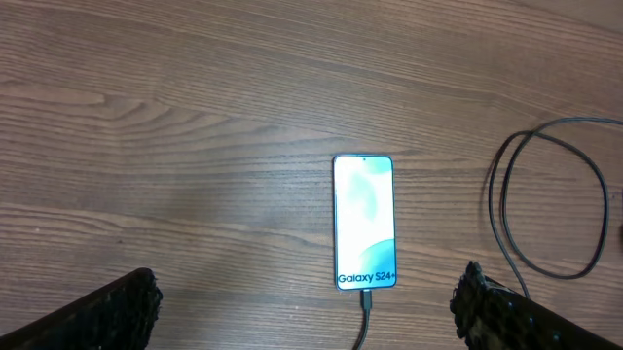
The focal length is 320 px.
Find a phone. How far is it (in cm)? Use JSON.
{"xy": [365, 223], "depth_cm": 37.4}
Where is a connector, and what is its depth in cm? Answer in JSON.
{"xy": [367, 300], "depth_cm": 36.6}
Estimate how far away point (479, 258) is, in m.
0.41
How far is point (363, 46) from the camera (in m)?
0.41
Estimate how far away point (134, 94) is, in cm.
34.0
